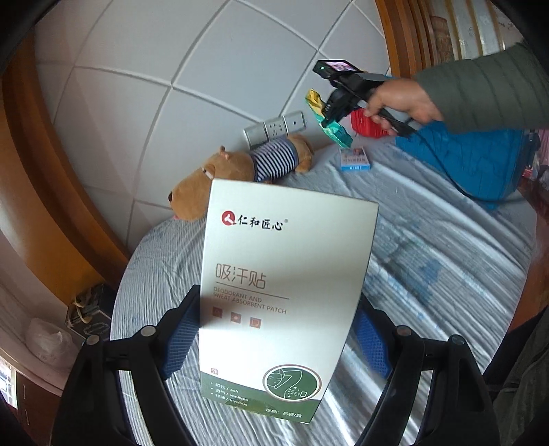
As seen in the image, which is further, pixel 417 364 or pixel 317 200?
pixel 317 200

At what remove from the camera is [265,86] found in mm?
655

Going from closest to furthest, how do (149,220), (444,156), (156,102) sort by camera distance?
(444,156) < (156,102) < (149,220)

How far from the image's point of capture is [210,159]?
2.010ft

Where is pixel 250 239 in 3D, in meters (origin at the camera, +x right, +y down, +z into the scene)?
(-0.010, 0.003, 0.087)

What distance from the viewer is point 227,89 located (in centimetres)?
60.7

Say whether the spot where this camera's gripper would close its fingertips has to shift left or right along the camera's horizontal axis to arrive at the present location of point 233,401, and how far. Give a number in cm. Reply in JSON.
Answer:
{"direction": "left", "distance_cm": 2.3}

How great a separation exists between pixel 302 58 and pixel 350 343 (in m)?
0.94

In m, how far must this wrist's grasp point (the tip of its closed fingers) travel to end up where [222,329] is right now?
0.05

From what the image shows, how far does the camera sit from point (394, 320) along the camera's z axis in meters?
0.29

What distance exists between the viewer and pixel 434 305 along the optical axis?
0.924 ft

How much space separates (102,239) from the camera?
564mm

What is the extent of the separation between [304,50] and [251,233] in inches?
35.86

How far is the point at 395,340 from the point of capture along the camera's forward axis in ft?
0.21

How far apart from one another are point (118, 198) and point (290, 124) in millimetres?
729

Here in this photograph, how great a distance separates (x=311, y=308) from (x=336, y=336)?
20mm

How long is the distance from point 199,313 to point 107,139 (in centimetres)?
75.3

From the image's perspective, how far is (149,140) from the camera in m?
0.58

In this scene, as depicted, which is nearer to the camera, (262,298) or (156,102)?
(262,298)

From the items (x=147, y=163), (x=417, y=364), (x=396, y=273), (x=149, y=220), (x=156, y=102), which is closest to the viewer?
(x=417, y=364)

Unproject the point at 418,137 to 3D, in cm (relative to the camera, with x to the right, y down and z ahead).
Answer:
(49.7, -32.4, 55.0)

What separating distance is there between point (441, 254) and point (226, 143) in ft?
2.46

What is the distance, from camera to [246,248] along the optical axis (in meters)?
0.09

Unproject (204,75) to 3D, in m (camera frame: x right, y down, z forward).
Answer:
(-0.234, -0.529, 0.545)

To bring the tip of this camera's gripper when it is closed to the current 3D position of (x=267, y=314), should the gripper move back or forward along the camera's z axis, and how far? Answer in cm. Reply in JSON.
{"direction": "back", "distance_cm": 4.3}

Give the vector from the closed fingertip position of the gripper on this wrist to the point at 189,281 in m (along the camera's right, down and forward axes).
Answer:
(-0.205, 0.087, 0.348)

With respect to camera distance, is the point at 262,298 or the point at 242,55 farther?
the point at 242,55
